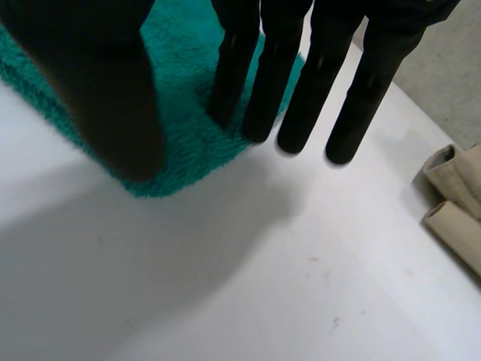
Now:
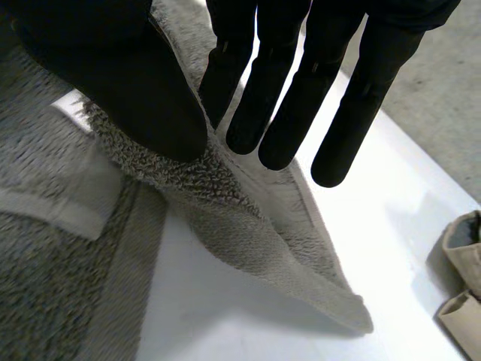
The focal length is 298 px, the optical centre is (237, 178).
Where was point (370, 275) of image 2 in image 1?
[370, 190]
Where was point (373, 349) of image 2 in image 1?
[376, 237]
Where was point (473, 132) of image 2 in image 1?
[452, 77]
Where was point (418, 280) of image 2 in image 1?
[405, 196]
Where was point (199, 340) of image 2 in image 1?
[261, 224]
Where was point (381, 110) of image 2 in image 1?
hidden
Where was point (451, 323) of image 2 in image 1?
[430, 222]
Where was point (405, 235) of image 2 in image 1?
[395, 163]
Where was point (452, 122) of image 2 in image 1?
[434, 68]
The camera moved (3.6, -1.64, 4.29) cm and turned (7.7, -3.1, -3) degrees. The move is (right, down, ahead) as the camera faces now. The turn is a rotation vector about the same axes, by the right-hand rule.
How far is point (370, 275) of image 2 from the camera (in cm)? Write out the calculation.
Match in image 1: (370, 190)
Lens distortion: small
Corrected for the turn = (370, 190) rotated by (-7.7, 3.1, 3) degrees = (390, 239)
Parallax in y = 239 - 275 = -36 px
Pixels from centre = 239 - 178 = 61 px
Depth = (focal length * move down - pixels from centre * move ahead) / parallax = (298 * (-1.64) - 61 * 4.29) / (-36) = (-488.72 - 261.69) / (-36) = -750.41 / (-36) = 20.8 cm
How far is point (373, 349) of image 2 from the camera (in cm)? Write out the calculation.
Match in image 1: (376, 237)
Lens distortion: small
Corrected for the turn = (376, 237) rotated by (-7.7, 3.1, 3) degrees = (398, 291)
Parallax in y = 291 - 349 = -58 px
Pixels from centre = 291 - 178 = 113 px
Depth = (focal length * move down - pixels from centre * move ahead) / parallax = (298 * (-1.64) - 113 * 4.29) / (-58) = (-488.72 - 484.77) / (-58) = -973.49 / (-58) = 16.8 cm
